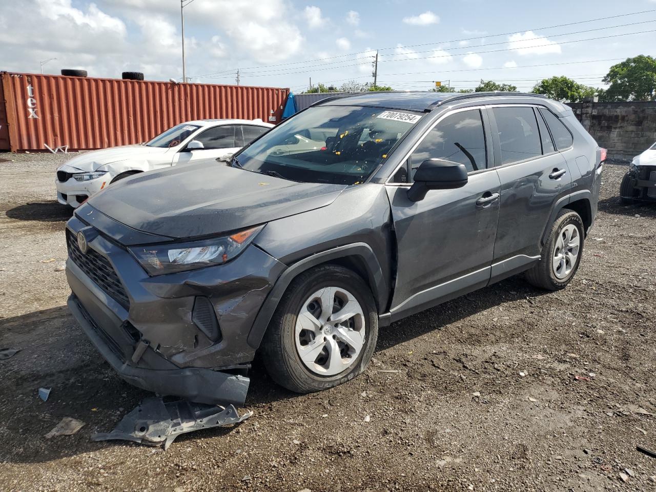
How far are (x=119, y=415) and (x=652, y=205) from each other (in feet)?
34.1

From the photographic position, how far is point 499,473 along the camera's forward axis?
267cm

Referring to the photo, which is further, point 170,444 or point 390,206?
point 390,206

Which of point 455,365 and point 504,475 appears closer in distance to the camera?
point 504,475

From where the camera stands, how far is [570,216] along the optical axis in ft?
16.2

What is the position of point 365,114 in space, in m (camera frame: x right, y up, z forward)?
(0.29, 1.00, 4.03)

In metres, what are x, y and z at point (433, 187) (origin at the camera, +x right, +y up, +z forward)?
(0.67, 0.37, 3.37)

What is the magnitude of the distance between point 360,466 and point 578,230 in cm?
359

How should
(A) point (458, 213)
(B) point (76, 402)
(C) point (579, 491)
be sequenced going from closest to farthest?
1. (C) point (579, 491)
2. (B) point (76, 402)
3. (A) point (458, 213)

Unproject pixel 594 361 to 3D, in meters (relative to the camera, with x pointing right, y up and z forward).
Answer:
(1.95, -0.84, 3.86)

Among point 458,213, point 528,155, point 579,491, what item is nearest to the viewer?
point 579,491

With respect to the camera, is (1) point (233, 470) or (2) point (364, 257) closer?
(1) point (233, 470)

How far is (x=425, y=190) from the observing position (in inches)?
134

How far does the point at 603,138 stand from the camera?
21016 mm

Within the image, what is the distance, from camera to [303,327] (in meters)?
3.04

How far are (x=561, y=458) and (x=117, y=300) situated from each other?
8.26 feet

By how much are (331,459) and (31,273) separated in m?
4.14

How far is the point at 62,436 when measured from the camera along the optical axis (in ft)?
9.27

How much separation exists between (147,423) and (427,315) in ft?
8.42

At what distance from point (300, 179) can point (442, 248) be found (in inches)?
43.2

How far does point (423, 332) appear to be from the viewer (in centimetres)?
426

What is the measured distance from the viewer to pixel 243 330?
9.19 feet

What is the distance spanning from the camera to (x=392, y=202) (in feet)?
11.1
